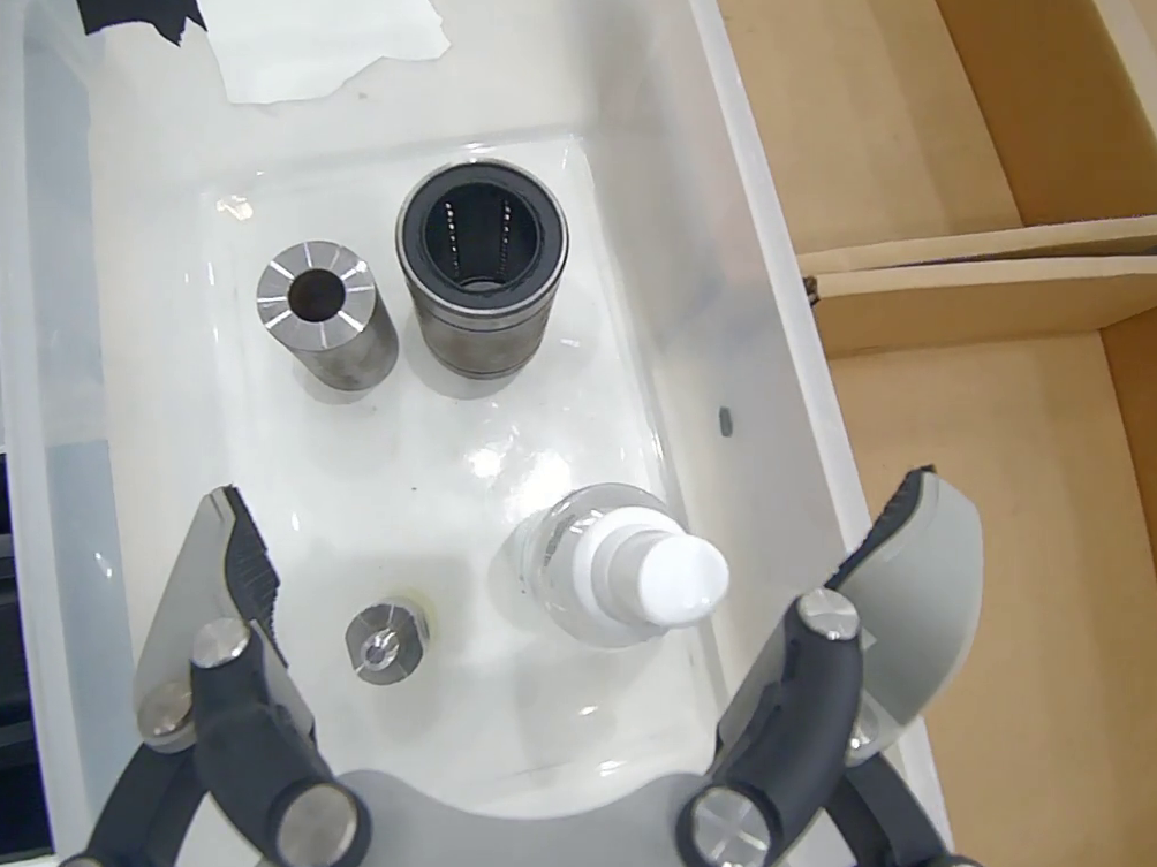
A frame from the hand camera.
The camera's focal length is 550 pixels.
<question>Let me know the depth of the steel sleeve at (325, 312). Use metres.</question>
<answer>Maybe 0.185 m.</answer>
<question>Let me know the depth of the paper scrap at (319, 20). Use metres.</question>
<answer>Maybe 0.171 m.</answer>
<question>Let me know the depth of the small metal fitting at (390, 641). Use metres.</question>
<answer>Maybe 0.163 m.</answer>
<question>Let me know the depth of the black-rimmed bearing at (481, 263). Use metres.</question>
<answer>Maybe 0.211 m.</answer>
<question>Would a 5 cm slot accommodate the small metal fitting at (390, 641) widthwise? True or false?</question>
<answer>true</answer>
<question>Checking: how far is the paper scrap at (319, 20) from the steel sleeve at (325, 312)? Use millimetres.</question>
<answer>Close to 94 mm.</answer>
